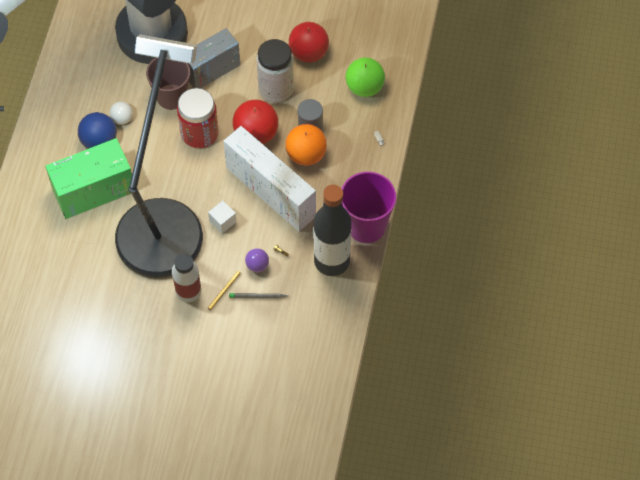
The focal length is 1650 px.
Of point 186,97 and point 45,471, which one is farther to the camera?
point 186,97

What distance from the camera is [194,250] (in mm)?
2719

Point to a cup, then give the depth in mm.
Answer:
[170, 82], 2879 mm

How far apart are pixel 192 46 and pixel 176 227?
36.7 centimetres

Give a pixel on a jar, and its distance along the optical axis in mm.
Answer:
[275, 70], 2779 mm

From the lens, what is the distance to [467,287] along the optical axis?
3511mm

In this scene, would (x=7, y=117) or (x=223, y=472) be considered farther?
(x=7, y=117)

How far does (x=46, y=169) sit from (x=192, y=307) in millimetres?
334

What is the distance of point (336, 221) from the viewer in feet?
8.438

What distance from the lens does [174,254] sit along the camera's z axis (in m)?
2.716

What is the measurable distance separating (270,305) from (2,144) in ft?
3.951

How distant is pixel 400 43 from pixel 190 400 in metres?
0.764

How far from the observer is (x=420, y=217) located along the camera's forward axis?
3588mm

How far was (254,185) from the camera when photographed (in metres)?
2.765

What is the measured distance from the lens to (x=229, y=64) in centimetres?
288.0

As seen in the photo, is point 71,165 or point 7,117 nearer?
point 71,165

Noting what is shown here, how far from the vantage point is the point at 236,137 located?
2.733 m

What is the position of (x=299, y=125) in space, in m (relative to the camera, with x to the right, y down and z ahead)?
(-0.035, -0.194, 2.789)

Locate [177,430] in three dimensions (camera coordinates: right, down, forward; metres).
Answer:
(-0.224, 0.300, 2.595)
